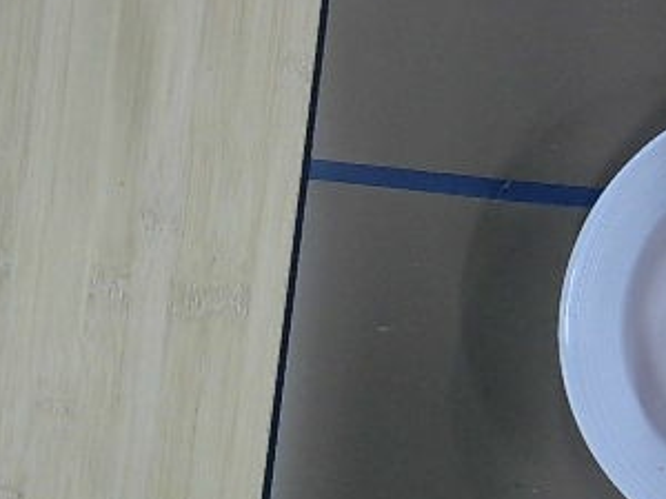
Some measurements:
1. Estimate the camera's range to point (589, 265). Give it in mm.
about 473 mm
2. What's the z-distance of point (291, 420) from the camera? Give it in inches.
about 20.1 in
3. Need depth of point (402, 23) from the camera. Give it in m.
about 0.489 m
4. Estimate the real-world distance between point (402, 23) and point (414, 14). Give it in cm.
about 0.7 cm
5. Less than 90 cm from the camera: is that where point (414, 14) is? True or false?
true
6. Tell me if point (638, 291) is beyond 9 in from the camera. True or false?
true
